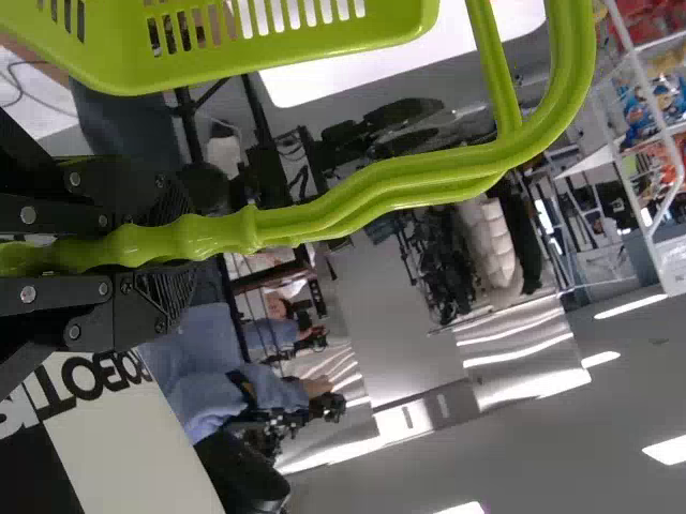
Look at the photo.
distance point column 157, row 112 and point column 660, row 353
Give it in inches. ~213.9 in
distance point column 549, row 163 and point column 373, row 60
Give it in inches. ~121.0 in
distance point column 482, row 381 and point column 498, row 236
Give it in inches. ~55.6 in
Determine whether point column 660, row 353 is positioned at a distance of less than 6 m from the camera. yes
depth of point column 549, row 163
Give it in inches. Close to 135.0 in.
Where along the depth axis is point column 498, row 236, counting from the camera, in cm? Close to 314.2 cm.
